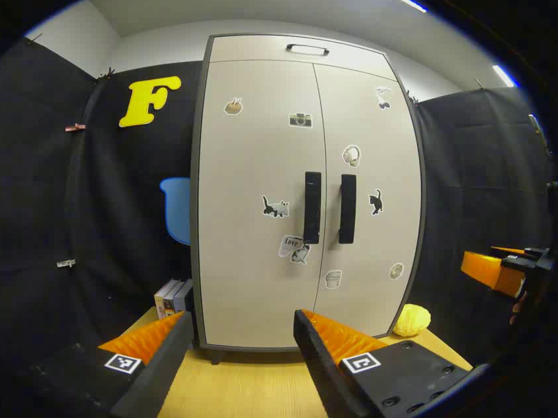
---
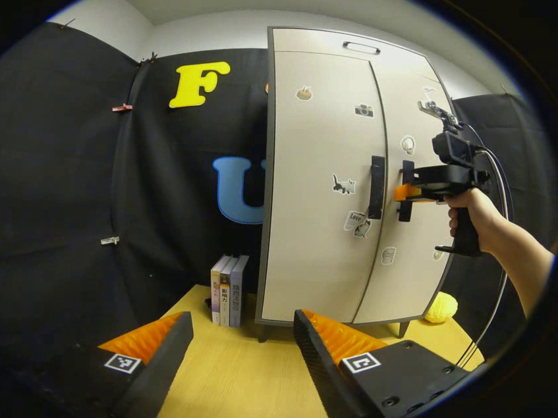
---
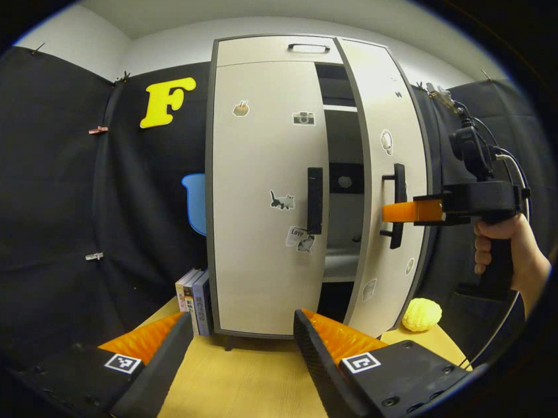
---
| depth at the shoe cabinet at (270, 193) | 45.0 centimetres. |
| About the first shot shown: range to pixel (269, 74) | 40.2 centimetres. |
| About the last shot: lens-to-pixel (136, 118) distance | 78.8 centimetres. |
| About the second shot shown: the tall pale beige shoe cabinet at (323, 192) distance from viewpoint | 45.4 centimetres. |
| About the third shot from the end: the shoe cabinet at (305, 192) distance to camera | 38.1 centimetres. |
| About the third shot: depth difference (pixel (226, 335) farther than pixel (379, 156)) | 24.5 centimetres. |
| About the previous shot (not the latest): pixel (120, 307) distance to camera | 73.8 centimetres. |
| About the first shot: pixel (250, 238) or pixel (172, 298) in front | Pixel (250, 238). |
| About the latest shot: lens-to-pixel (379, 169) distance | 37.4 centimetres. |
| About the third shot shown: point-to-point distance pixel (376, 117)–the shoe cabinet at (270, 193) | 30.2 centimetres. |
